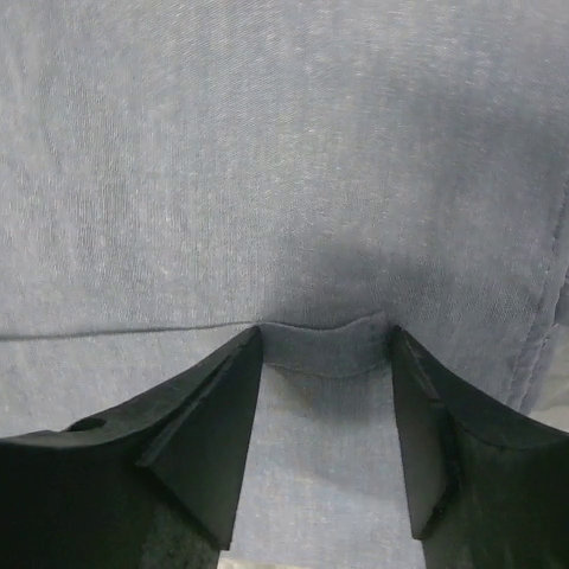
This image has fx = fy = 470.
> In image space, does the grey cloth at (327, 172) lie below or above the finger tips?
Above
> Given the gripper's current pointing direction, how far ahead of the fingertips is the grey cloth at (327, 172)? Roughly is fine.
Roughly 24 millimetres
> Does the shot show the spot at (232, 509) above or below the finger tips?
Below
